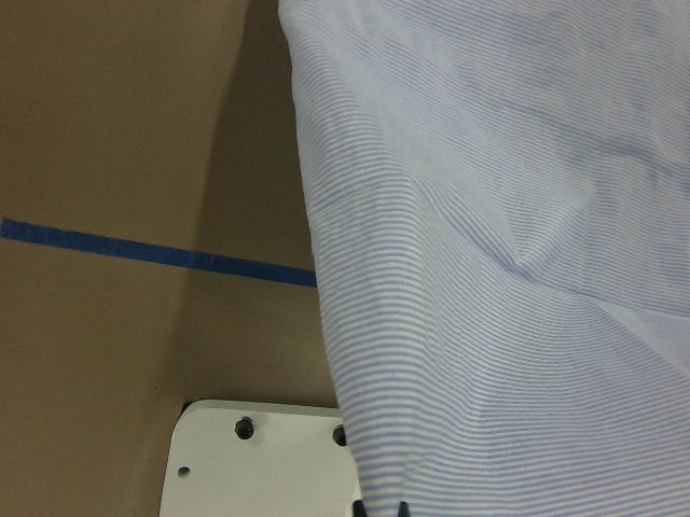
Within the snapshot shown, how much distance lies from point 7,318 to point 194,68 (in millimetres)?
165

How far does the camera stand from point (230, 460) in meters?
0.288

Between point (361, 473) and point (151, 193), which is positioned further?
point (151, 193)

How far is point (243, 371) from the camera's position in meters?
0.292

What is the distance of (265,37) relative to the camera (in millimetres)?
280

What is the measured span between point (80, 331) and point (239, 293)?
86 mm

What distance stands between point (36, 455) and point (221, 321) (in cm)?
12.4

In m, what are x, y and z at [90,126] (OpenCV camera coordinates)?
(-0.136, -0.072, 0.266)

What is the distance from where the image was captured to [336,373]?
173mm

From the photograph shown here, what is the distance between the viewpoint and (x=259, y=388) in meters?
0.297

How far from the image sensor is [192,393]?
28.8 centimetres

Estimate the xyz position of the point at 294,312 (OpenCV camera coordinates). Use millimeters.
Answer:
(-30, 30, 296)

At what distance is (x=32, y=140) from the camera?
10.26 inches

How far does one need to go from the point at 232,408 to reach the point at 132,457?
61 mm

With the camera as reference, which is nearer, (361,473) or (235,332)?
(361,473)

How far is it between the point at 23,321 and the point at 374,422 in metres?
0.205

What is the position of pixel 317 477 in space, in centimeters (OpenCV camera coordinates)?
(-1.7, 13.0, 30.1)

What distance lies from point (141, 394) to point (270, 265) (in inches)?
3.98

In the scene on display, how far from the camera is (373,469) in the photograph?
0.155 meters

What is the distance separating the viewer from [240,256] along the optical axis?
287 mm
